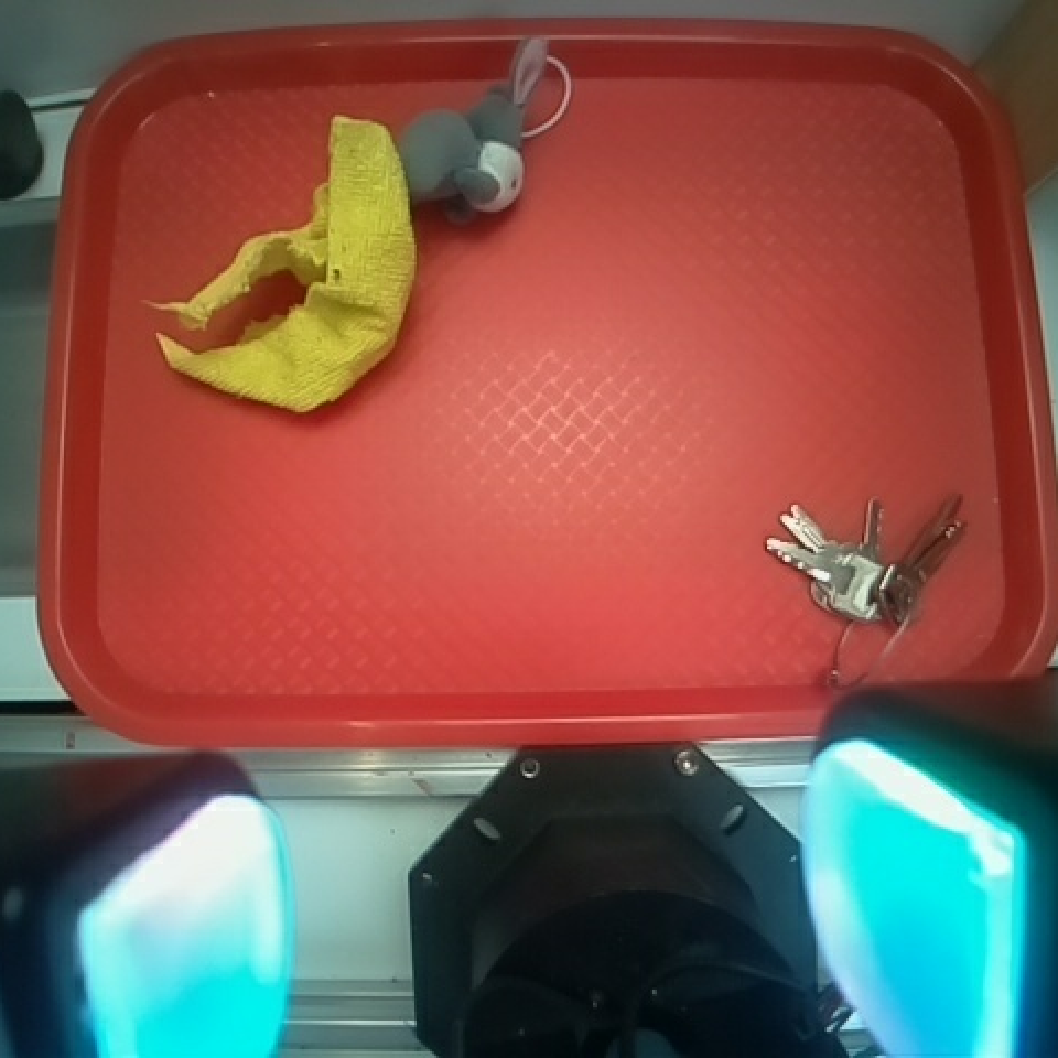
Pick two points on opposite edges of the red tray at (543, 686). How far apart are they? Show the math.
Real span ≈ 40.7 cm
Edge pixels: (49, 387), (1044, 379)
Span in pixels = √((1044 − 49)² + (387 − 379)²) = 995 px
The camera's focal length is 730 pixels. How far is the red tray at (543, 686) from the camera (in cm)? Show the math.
Depth = focal length × real span / span in pixels = 730 × 40.7 / 995 = 29.9 cm
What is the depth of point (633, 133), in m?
0.312
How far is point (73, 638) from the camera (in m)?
0.279
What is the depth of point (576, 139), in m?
0.312
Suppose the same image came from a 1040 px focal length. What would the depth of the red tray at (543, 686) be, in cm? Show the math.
Depth = focal length × real span / span in pixels = 1040 × 40.7 / 995 = 42.5 cm
